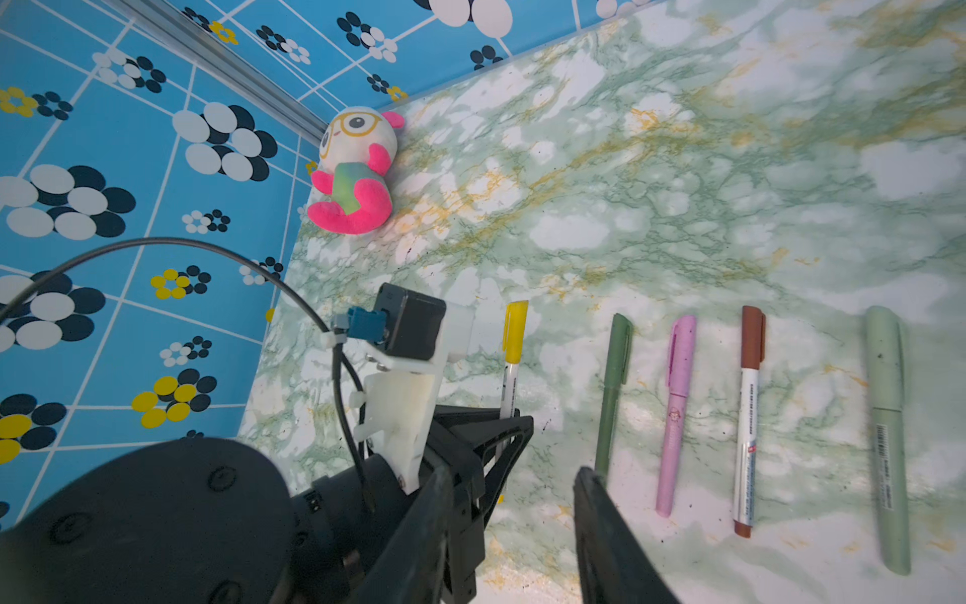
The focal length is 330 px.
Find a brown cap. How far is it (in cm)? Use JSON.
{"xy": [752, 317], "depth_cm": 23.8}
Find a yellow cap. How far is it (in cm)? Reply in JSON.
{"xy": [514, 323], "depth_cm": 23.4}
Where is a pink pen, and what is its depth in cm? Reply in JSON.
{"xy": [682, 332], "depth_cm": 25.8}
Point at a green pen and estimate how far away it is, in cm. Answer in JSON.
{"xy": [883, 332], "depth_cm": 20.2}
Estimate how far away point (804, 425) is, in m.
0.22
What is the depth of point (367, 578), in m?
0.06
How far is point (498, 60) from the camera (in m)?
0.50
